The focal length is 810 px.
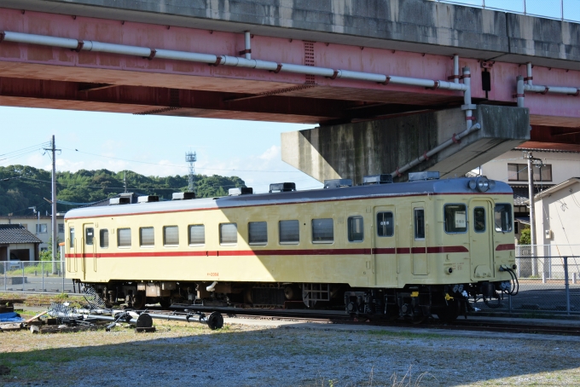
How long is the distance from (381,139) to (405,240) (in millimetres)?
9372

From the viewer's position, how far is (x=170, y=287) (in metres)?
23.7

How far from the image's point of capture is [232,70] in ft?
64.4

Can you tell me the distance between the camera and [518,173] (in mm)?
54625

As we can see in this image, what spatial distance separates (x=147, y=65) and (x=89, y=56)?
1350 mm

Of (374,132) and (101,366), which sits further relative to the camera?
(374,132)

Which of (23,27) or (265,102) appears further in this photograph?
(265,102)

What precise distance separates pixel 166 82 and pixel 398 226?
6631 millimetres

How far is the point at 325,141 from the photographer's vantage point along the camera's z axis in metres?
28.7

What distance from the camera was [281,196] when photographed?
20391 millimetres

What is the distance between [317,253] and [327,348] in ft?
15.8

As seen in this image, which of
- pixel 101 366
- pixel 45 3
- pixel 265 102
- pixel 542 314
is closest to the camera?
pixel 101 366

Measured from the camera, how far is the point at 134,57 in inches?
717

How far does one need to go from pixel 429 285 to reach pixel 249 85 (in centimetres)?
691

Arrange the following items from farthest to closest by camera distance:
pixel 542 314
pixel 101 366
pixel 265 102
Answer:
pixel 265 102 > pixel 542 314 > pixel 101 366

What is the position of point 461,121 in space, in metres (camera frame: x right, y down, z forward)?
(5.15, -2.16, 24.31)

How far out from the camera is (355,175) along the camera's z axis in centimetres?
2748

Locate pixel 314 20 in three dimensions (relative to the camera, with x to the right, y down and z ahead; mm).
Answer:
(602, -4274, 20062)

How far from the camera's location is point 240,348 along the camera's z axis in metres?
15.1

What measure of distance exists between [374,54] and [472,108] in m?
3.63

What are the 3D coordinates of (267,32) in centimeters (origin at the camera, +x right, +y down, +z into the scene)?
(-56, -396, 1998)

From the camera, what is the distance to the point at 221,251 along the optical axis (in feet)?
71.1
